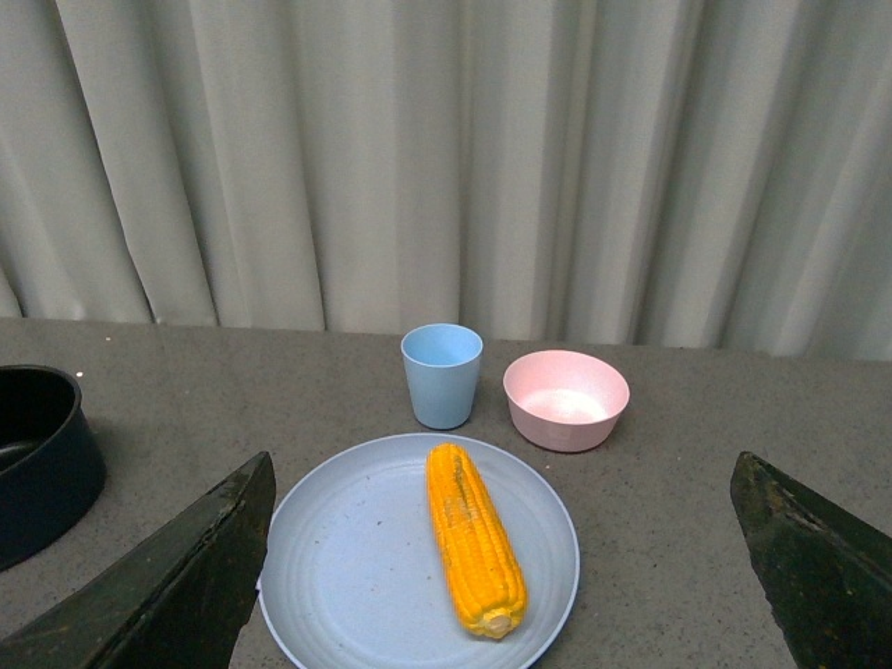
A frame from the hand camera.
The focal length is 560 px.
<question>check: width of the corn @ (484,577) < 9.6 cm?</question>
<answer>yep</answer>
